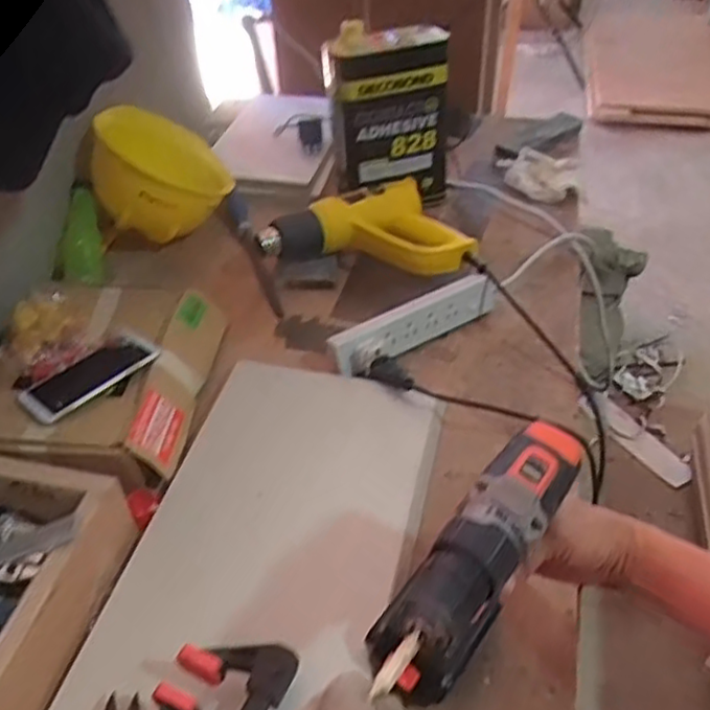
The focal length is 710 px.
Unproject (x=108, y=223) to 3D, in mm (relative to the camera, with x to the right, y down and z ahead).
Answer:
(-360, -192, 1037)

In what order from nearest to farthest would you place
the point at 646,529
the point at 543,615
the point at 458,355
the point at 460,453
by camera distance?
1. the point at 646,529
2. the point at 543,615
3. the point at 460,453
4. the point at 458,355

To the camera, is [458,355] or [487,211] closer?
[458,355]

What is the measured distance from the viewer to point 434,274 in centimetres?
94.1

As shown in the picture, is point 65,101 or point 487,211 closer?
point 65,101

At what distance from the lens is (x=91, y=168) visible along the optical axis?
1.00 meters

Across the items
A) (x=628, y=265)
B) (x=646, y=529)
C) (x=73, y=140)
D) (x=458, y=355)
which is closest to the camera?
(x=646, y=529)

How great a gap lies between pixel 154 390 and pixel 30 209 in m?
0.33

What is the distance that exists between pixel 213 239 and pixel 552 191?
1.711 ft

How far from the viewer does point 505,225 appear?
108.1 centimetres

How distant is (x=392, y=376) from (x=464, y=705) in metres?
0.36

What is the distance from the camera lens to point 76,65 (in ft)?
2.00

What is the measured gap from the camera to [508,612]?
618 mm

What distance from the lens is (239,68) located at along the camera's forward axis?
1430mm

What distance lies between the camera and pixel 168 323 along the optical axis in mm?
823

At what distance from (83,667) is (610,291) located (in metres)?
1.57

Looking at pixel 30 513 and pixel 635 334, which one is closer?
pixel 30 513

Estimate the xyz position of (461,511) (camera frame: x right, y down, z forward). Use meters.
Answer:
(0.067, 0.099, 0.449)

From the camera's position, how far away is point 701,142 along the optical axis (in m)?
2.44

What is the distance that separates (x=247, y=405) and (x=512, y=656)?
15.93 inches

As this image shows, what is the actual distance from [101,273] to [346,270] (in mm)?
342

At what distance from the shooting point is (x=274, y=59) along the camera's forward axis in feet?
4.62

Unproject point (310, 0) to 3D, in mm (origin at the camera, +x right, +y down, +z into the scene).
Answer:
(-88, -693, 1398)
